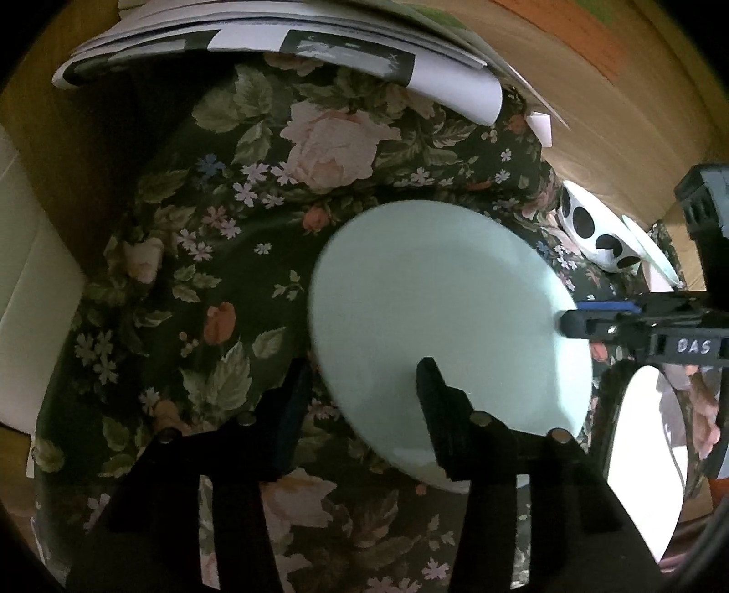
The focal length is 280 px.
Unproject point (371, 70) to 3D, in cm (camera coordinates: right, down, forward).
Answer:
(0.2, -7.2, 6.9)

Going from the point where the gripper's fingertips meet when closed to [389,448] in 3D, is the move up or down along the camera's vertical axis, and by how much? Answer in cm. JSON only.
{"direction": "down", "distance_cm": 2.7}

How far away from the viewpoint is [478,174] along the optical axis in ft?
0.559

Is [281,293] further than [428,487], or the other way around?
[281,293]

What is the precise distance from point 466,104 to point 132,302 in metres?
0.159

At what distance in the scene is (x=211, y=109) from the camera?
0.096 metres

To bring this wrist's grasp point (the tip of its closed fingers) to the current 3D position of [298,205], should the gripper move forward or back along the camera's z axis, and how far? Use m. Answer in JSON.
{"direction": "forward", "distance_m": 0.030}

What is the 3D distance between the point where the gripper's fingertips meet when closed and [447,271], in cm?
6.9

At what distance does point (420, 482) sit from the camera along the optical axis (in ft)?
0.334

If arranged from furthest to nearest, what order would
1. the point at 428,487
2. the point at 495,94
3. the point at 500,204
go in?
1. the point at 500,204
2. the point at 428,487
3. the point at 495,94

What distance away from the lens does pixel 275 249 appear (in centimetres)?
15.4

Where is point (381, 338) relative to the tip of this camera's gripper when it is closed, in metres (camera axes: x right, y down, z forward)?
(0.007, -0.016, -0.011)

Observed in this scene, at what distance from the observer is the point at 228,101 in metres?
0.096

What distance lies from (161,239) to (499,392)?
19.7cm

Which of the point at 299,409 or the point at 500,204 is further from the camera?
the point at 500,204

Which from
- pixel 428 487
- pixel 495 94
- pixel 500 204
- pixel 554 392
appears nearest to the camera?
pixel 495 94

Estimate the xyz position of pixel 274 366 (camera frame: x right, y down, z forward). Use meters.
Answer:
(-0.042, 0.033, 0.121)

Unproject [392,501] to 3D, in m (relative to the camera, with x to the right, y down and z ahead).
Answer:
(0.012, 0.089, 0.095)

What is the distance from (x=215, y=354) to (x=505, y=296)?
0.166 metres

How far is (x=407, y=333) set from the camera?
0.409ft

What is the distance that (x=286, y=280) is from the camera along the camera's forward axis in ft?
0.476

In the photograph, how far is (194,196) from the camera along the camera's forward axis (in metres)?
0.131

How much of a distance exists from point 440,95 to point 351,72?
0.053 meters

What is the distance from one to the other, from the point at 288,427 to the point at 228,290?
89 mm

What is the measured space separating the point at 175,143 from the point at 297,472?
6.51 inches

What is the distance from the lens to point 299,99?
10.6cm
